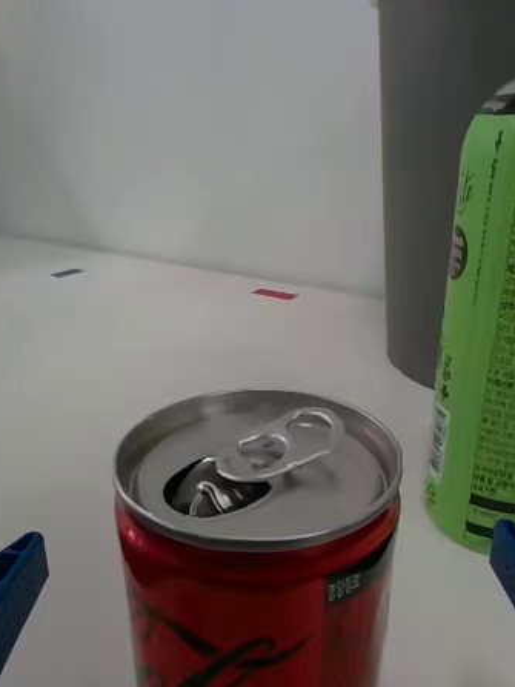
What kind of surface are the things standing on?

They are standing on a plain white surface, with a pale wall behind.

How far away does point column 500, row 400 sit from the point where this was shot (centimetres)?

20.7

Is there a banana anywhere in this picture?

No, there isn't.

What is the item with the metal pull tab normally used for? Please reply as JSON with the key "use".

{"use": "holding a drink"}

